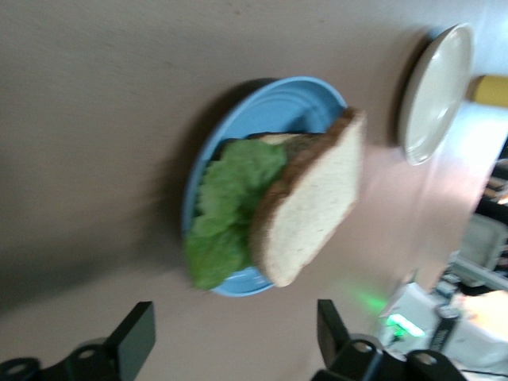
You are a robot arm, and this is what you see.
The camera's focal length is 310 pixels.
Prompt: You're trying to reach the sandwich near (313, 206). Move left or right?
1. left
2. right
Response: 2

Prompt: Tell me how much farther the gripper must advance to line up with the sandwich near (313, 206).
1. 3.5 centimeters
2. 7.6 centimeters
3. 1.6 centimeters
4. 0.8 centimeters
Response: 2

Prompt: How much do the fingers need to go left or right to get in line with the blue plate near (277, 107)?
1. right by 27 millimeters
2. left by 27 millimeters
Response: 1

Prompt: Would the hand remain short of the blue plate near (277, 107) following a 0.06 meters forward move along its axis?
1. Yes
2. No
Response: 1

